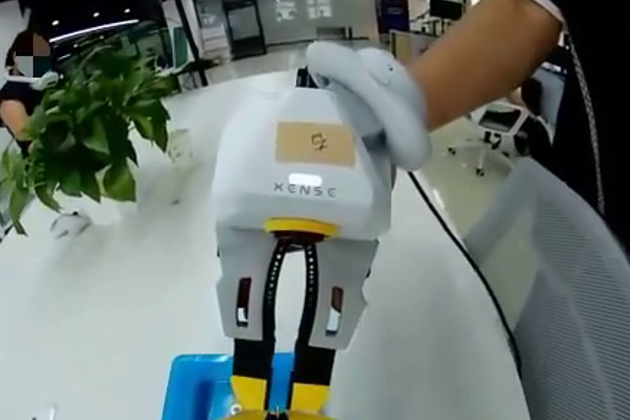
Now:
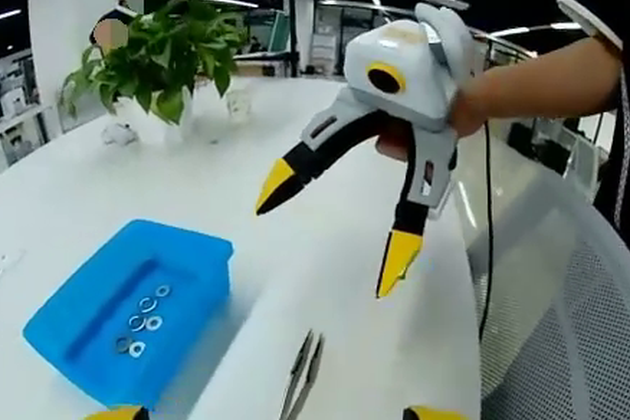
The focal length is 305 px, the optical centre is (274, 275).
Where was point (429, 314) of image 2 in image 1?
[460, 329]
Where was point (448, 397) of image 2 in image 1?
[496, 394]
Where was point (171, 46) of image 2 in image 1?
[102, 125]
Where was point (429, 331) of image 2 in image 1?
[465, 346]
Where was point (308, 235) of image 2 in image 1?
hidden
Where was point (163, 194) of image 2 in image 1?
[162, 291]
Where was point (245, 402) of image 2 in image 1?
out of view
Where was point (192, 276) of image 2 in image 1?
hidden
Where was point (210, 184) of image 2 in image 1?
[204, 262]
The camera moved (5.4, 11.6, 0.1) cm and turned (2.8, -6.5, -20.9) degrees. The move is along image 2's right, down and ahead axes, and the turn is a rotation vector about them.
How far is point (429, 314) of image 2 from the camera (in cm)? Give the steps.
Match in image 1: (460, 329)
Lens distortion: too large to triangulate
Depth ≈ 27.0 cm
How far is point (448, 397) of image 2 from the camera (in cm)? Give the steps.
Match in image 1: (496, 394)
Lens distortion: too large to triangulate
Depth ≈ 20.6 cm
